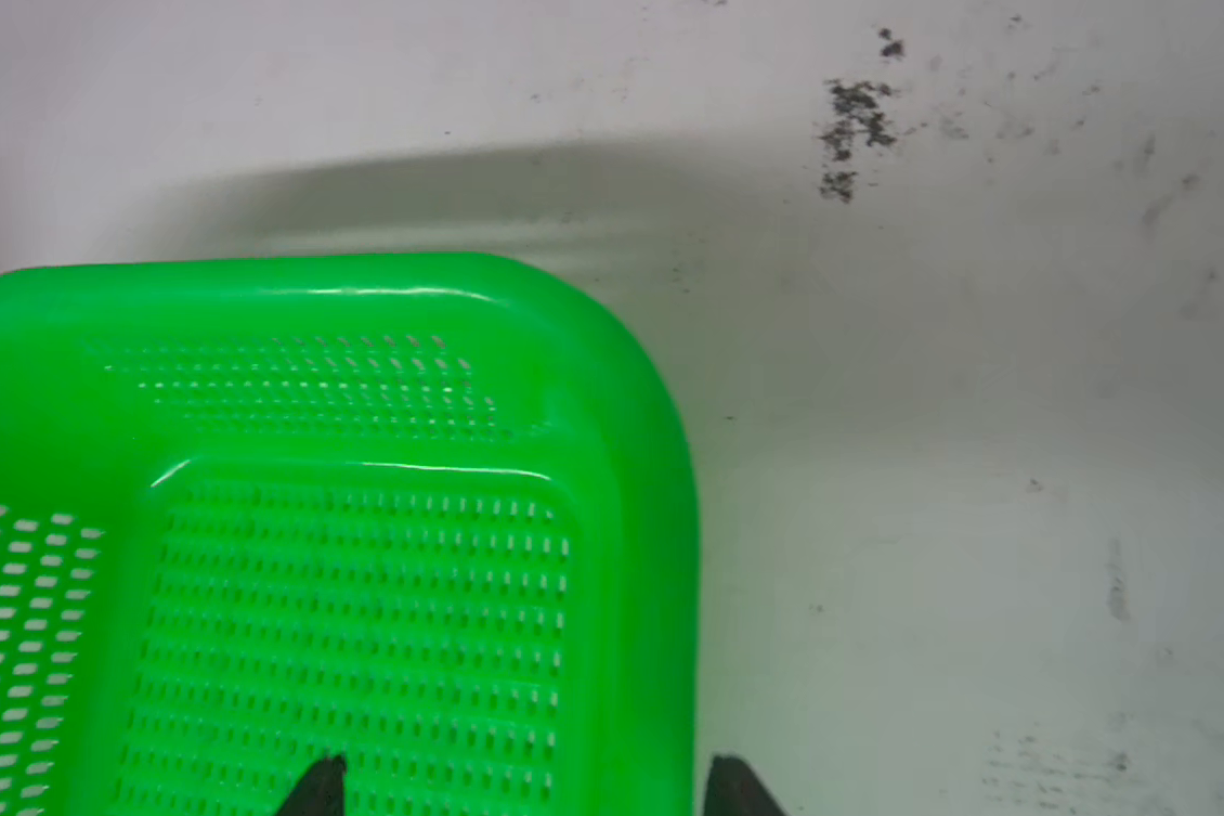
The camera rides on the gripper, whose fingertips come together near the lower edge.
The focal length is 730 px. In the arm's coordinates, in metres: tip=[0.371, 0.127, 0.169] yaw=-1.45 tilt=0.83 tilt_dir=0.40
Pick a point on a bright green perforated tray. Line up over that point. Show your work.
Bright green perforated tray: at (650, 471)
Spot straight below the gripper: (615, 741)
Error right in the image ~ 0.010 m
Error up in the image ~ 0.051 m
Image right, in the arm's axes = (cos(yaw), sin(yaw)) = (cos(-1.45), sin(-1.45)) = (0.121, -0.993)
Image up, in the arm's axes = (-sin(yaw), cos(yaw)) = (0.993, 0.121)
Move = error right * image right + error up * image up = 0.010 * (0.121, -0.993) + 0.051 * (0.993, 0.121) = (0.052, -0.004) m
New position = tip + move = (0.371, 0.127) + (0.052, -0.004) = (0.423, 0.123) m
Distance to move = sqrt(0.052**2 + (-0.004)**2) = 0.052 m
Lined up before moving (within 0.02 m)? 0.052 >= 0.02, so no
